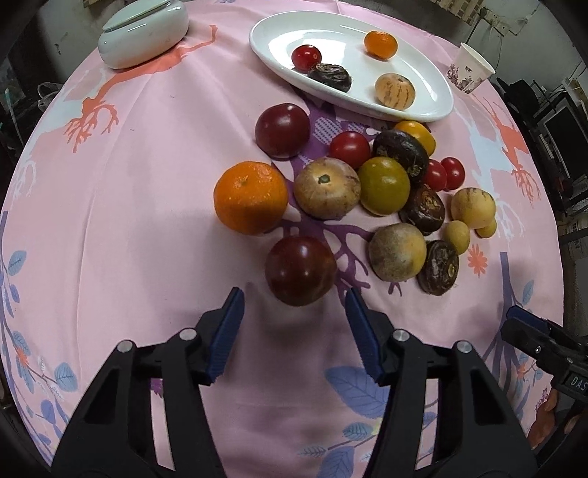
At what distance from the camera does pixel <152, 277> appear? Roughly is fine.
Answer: Looks like 13 centimeters.
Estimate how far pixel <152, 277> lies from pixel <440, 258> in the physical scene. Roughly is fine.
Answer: Around 20 centimeters, point to point.
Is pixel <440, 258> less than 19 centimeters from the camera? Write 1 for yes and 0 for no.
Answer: 1
